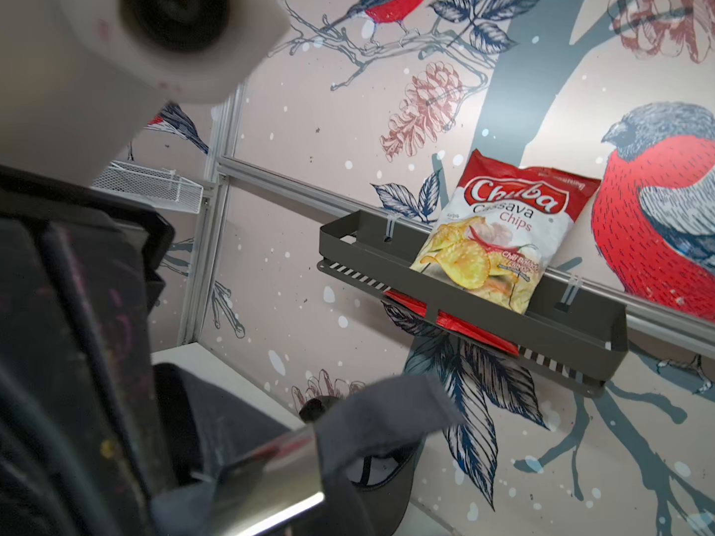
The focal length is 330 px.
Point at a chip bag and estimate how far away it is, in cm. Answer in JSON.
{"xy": [512, 210], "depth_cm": 44.6}
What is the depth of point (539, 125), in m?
0.506
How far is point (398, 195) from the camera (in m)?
0.619
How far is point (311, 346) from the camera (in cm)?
73.6
